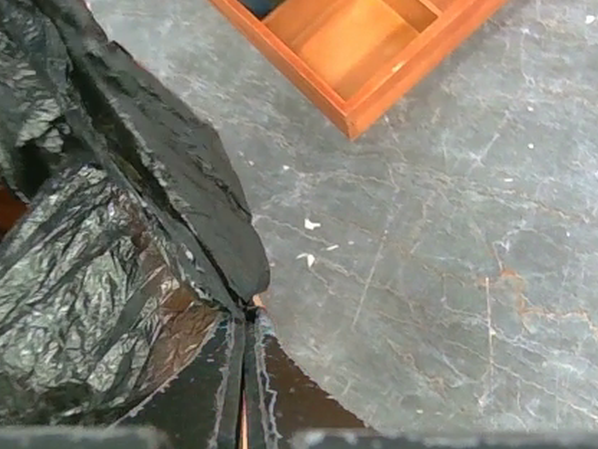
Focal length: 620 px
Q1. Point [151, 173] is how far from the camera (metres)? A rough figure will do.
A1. 0.14 metres.

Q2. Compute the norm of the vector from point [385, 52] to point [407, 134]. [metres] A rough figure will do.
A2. 0.06 metres.

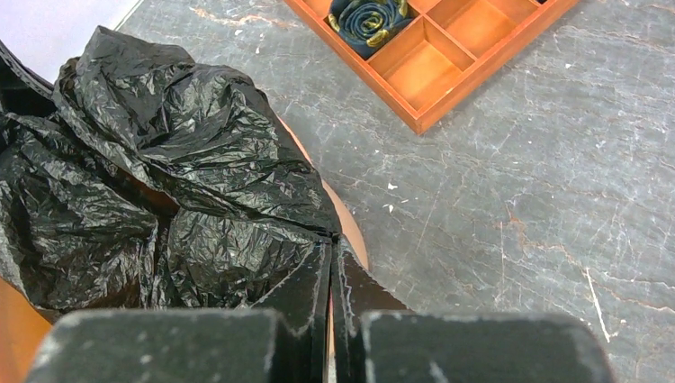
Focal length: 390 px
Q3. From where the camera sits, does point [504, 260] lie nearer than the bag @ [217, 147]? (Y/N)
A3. N.

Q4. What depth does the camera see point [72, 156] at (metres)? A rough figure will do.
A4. 0.24 metres.

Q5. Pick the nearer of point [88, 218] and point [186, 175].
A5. Point [186, 175].

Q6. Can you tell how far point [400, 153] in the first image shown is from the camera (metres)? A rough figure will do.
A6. 0.44 metres.

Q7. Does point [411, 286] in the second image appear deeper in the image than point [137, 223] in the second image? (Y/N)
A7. Y.

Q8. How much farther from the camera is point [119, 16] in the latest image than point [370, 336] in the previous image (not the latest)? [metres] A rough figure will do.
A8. 0.20 metres.

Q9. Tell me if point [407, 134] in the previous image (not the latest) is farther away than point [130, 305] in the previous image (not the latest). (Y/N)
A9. Y.

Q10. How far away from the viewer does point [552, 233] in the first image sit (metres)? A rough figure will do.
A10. 0.41 metres.

